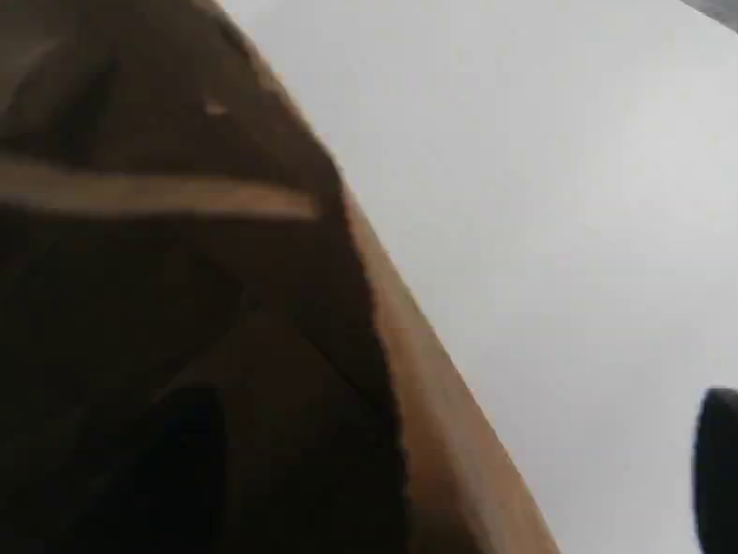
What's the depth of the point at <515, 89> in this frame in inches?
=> around 15.2 inches
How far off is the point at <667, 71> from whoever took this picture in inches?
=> around 14.6 inches
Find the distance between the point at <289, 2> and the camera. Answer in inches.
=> around 17.0 inches
